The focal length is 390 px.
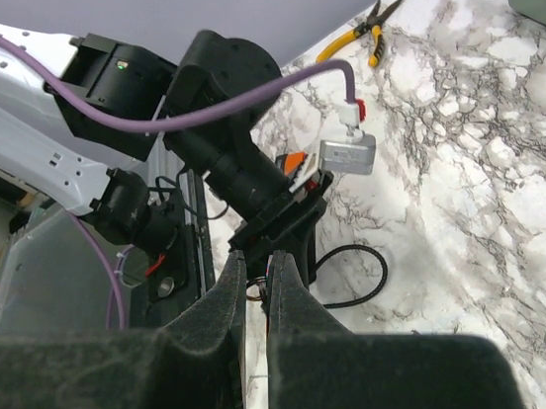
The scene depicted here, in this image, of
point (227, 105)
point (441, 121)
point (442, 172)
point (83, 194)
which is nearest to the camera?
point (227, 105)

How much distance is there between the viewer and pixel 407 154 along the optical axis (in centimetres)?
45.1

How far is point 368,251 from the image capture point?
413 mm

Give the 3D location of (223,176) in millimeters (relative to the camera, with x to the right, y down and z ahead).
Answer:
(-42, -24, 330)

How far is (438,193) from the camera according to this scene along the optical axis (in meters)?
0.403

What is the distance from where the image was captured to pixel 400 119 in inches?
19.08

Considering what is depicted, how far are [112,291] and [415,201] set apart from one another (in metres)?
0.485

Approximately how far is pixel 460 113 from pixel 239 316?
0.433m

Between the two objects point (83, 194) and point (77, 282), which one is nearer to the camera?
point (83, 194)

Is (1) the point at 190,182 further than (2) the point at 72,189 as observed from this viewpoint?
Yes

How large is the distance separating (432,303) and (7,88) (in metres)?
0.398

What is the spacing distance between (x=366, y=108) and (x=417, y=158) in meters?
0.123

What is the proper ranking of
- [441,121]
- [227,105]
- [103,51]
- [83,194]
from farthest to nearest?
[83,194], [441,121], [103,51], [227,105]

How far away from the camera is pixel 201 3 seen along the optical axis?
64.6 cm

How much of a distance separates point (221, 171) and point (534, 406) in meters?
0.299

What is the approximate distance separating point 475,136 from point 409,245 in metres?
0.141

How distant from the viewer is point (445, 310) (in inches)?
13.42

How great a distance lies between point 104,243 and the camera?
71.7 centimetres

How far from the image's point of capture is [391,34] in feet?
1.895

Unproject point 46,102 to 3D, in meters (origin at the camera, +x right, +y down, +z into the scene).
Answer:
(-0.171, -0.078, 0.296)

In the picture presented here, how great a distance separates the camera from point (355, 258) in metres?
0.419

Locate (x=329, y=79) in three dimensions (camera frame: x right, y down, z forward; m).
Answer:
(0.089, -0.195, 0.604)

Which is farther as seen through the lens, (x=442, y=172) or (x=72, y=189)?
(x=72, y=189)
